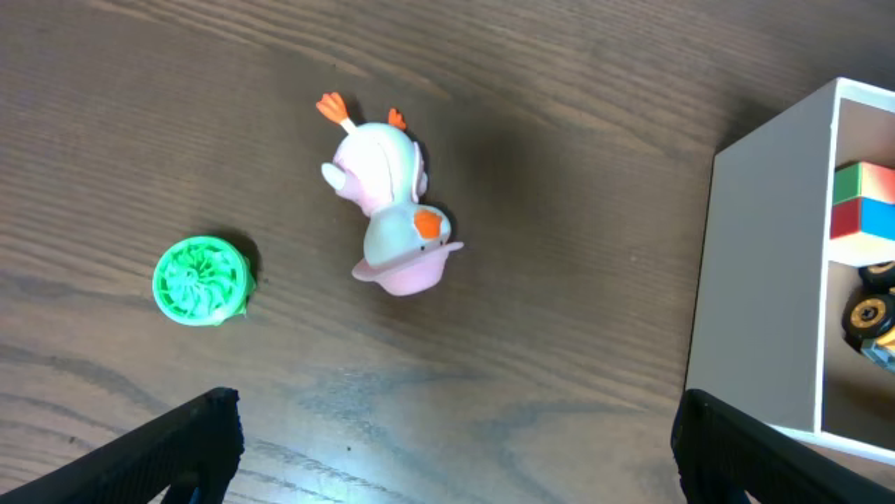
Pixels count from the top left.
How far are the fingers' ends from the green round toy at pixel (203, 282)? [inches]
8.5

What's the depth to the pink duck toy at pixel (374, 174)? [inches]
10.2

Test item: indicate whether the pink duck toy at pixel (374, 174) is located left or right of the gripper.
left

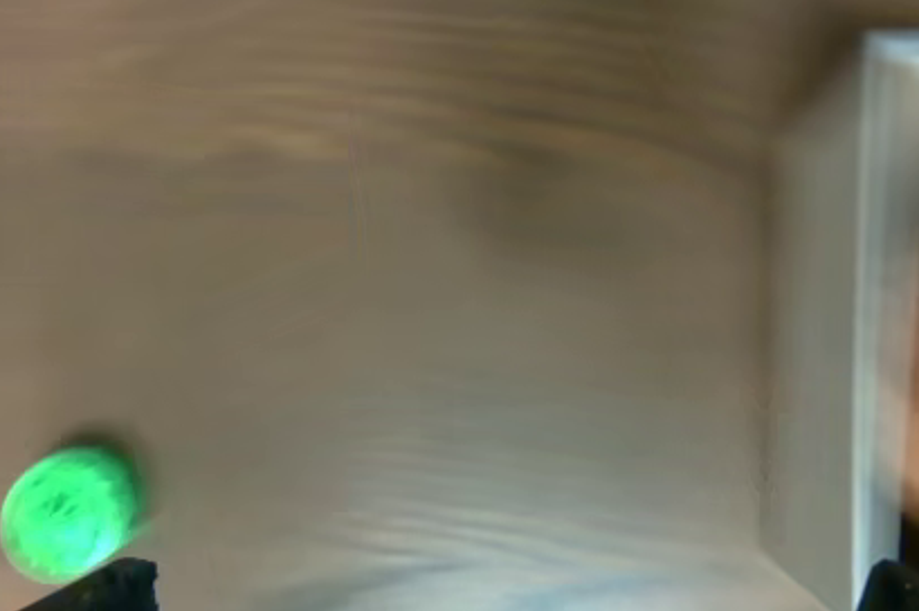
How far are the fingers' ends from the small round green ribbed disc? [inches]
11.3

